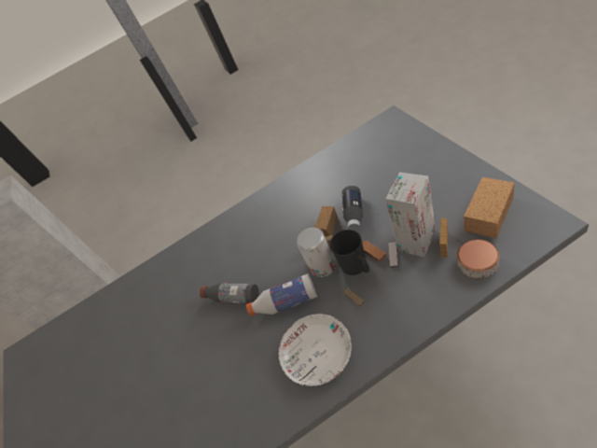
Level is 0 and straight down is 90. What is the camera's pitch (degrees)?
Around 46°
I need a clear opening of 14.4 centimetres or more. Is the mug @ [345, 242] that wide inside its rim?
No
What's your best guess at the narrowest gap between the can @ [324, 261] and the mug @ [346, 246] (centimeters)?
Around 0.7 centimetres
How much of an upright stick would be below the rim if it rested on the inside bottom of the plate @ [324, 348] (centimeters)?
Around 1.7 centimetres
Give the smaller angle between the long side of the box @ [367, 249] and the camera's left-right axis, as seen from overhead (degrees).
Around 49°
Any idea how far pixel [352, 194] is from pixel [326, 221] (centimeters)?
Around 10.4 centimetres
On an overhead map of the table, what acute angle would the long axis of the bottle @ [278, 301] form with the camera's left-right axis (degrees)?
Around 14°
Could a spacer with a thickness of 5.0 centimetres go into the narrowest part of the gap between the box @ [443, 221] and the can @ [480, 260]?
No
